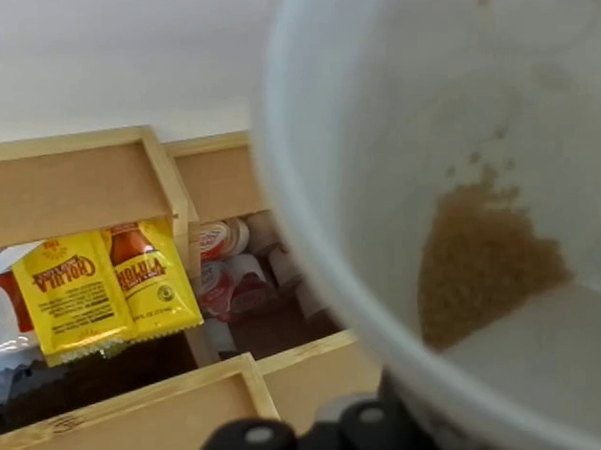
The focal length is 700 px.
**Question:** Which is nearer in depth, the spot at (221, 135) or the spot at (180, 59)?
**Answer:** The spot at (180, 59).

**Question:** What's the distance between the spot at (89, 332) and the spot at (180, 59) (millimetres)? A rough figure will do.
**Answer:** Approx. 135 mm.

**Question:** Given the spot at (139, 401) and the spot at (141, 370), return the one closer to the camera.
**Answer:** The spot at (139, 401).

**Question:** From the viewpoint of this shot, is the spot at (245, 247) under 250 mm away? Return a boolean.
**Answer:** False

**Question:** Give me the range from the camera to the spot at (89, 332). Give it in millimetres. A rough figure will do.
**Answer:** Approx. 348 mm.

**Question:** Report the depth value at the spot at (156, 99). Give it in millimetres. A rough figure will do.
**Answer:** Approx. 370 mm.

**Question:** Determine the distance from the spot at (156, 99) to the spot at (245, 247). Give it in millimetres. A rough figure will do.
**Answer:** Approx. 133 mm.

